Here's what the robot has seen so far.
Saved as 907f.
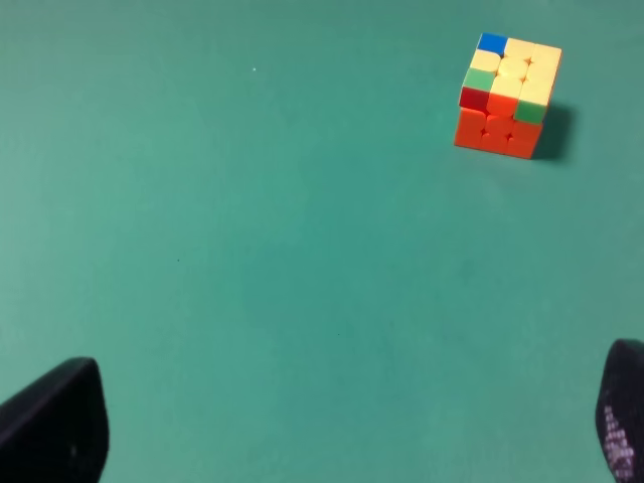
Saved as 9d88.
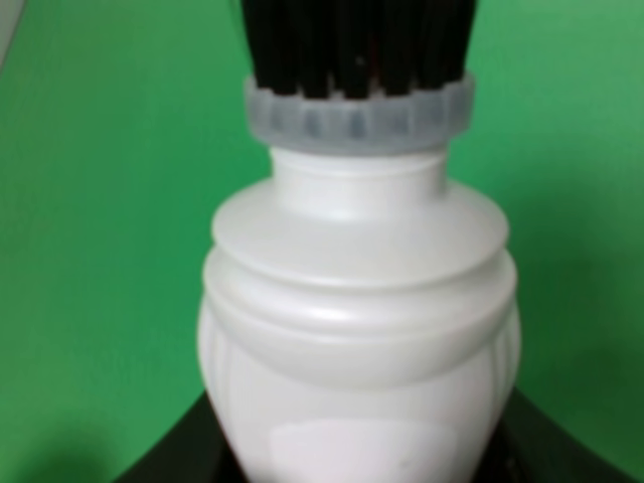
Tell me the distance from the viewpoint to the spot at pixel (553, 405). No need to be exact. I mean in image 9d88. 17cm
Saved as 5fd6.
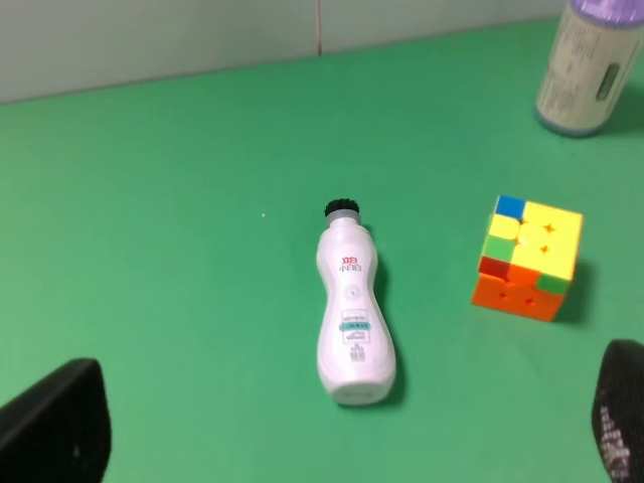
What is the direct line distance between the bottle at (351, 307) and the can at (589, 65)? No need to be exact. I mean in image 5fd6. 23cm
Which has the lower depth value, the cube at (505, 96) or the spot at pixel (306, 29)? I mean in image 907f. the cube at (505, 96)
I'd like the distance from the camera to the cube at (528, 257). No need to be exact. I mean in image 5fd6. 31cm
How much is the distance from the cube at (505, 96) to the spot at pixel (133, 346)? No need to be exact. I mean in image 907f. 23cm
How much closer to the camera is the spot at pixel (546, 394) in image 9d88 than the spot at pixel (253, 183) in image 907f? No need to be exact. 19cm
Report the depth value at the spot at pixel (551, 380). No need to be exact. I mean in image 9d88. 17cm
